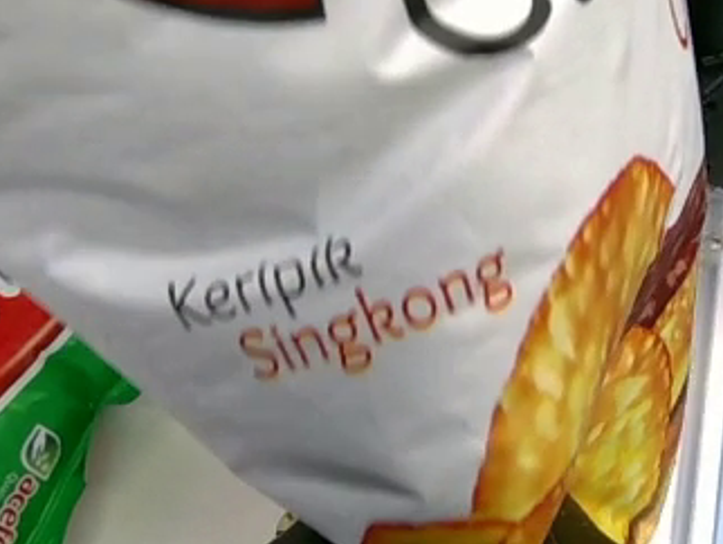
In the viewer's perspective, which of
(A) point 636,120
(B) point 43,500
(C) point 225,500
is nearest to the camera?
(A) point 636,120

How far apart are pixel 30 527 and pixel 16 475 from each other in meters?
0.020

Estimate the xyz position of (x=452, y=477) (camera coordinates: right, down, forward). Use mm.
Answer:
(9, 20, 82)

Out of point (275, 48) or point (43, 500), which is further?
point (43, 500)

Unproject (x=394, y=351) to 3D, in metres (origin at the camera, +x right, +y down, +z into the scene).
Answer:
(0.003, 0.007, 0.076)

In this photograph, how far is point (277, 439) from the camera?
0.081 m

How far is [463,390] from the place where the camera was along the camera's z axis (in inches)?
3.10

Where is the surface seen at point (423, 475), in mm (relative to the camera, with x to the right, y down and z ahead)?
(6, 19, 82)

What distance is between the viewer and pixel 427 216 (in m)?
0.072

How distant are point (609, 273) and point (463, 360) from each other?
0.069ft

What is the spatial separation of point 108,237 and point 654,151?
57mm

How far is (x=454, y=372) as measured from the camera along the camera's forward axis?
78 mm

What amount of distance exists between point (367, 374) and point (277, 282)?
0.012m

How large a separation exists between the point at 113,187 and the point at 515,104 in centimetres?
3.2

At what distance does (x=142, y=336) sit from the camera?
75 millimetres

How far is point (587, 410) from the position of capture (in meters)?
0.090

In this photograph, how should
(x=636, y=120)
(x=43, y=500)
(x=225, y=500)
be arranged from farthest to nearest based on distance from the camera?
(x=225, y=500) → (x=43, y=500) → (x=636, y=120)

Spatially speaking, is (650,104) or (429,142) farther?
(650,104)

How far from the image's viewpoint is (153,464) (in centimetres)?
36.3

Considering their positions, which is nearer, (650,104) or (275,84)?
(275,84)

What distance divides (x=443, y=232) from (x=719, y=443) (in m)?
0.329

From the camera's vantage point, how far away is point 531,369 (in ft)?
0.266

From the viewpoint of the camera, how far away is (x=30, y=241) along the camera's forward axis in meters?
0.073
